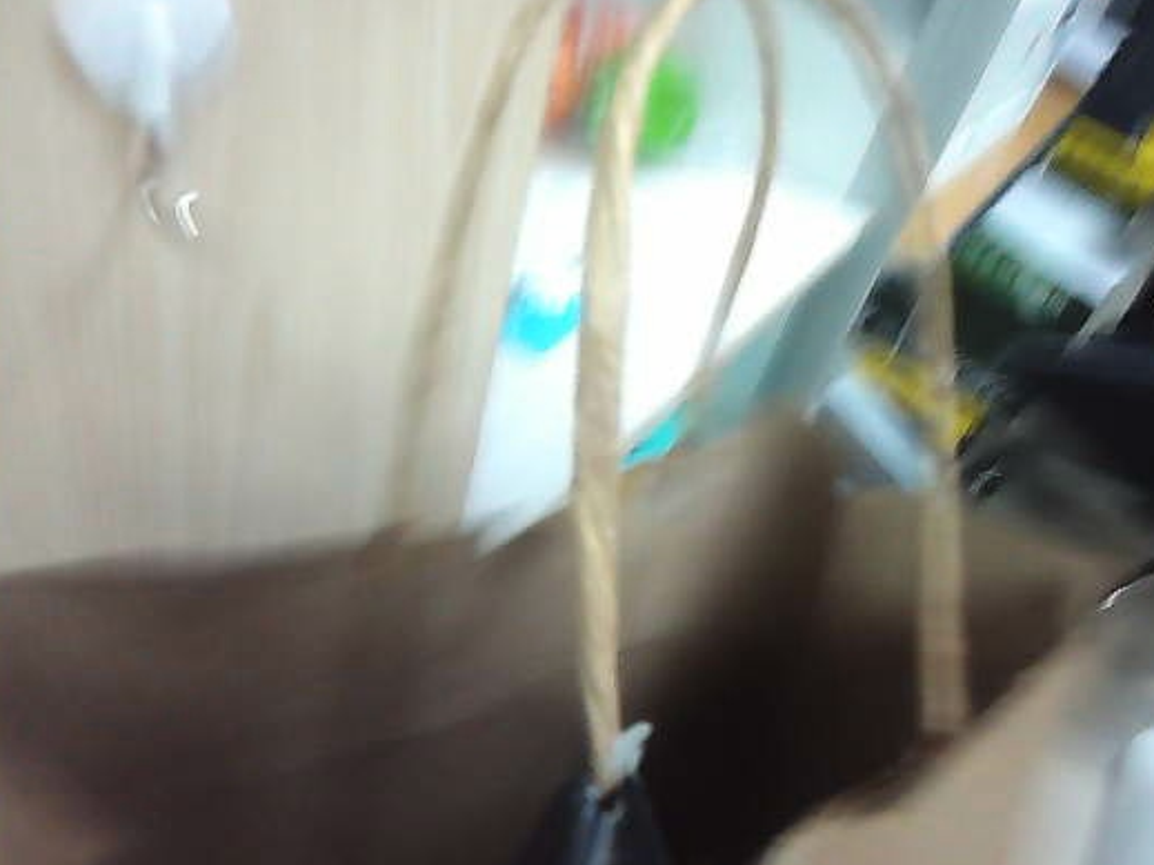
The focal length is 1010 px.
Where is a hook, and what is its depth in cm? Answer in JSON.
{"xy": [150, 34], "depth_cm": 17.7}
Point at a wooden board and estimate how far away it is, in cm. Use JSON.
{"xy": [310, 312], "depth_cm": 25.3}
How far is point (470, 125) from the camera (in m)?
0.256
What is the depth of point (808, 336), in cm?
89.4
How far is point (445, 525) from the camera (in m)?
0.373
